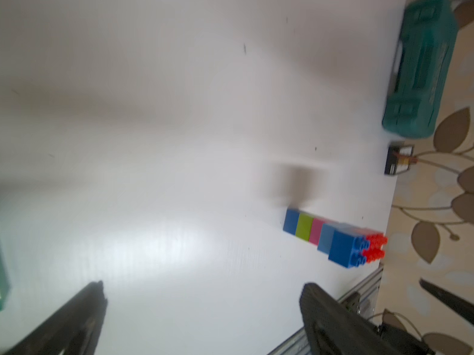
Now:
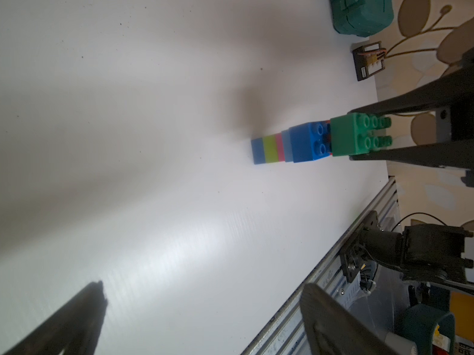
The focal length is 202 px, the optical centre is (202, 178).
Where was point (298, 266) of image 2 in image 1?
[283, 327]
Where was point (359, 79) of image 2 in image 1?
[385, 172]
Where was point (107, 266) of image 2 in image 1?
[147, 292]
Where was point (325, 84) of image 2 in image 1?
[357, 172]
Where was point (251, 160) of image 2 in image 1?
[281, 226]
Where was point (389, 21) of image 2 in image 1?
[428, 135]
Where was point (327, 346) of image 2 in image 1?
on the gripper
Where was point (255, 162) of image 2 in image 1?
[285, 229]
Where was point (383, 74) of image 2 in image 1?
[406, 174]
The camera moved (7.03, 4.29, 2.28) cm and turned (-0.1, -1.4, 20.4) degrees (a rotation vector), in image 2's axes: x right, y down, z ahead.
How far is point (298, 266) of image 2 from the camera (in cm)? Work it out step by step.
Match in image 1: (283, 327)
Lens distortion: small, but non-square pixels can throw off triangulation
Depth by eye: about 32.1 cm
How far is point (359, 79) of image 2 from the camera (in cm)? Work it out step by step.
Match in image 1: (385, 172)
Lens distortion: small, but non-square pixels can throw off triangulation
Depth by eye: about 46.6 cm
